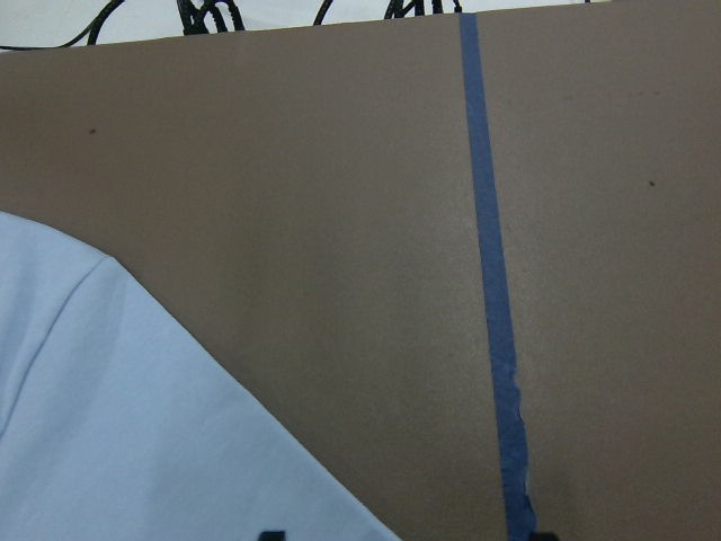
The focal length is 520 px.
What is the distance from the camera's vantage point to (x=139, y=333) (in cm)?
23.0

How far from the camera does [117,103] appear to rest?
1.014ft

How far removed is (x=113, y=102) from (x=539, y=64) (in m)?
0.247

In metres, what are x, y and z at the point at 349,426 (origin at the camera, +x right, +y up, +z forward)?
(-0.005, -0.061, 0.201)

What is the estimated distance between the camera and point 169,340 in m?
0.226

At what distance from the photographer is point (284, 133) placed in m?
0.282

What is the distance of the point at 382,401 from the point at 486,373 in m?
0.042

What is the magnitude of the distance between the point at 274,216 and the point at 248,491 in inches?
4.91

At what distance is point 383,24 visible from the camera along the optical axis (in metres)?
0.319

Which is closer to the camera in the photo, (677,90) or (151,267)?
(151,267)

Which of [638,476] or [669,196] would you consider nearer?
[638,476]

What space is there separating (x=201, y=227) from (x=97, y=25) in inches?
15.94

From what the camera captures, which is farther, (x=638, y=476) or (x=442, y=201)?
(x=442, y=201)

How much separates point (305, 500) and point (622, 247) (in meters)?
0.167

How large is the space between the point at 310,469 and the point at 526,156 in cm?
17.6

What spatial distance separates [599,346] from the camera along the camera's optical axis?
20.6 centimetres

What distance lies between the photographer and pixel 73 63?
33.2 cm

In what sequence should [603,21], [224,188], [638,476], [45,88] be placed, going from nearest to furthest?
[638,476] → [224,188] → [603,21] → [45,88]

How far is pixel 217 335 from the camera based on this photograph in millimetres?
226

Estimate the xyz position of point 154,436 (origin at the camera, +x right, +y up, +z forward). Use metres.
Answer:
(-0.082, -0.067, 0.206)

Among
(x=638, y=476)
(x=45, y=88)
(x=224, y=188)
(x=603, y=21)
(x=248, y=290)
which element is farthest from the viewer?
(x=45, y=88)

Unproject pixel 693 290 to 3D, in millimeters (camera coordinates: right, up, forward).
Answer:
(136, -9, 213)

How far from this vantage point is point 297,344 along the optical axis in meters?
0.220
